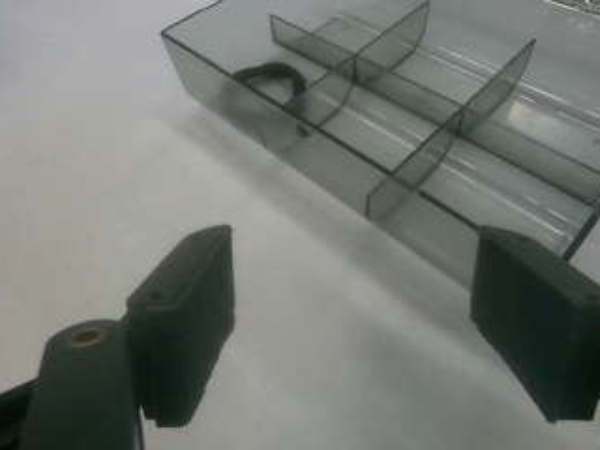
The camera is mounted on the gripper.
**Question:** Is the spot at 109,344 set back farther from the camera than the spot at 74,186? Yes or no?
**Answer:** No.

**Question:** Give me the range from the camera to the spot at 83,169. Round it.
**Answer:** 21 cm.

**Question:** Which is at a greater distance from the camera, the spot at 330,420 or the spot at 42,192?
**Answer:** The spot at 42,192.

**Question:** Is the spot at 92,134 set back farther from the camera than the spot at 437,134? Yes or no?
**Answer:** Yes.

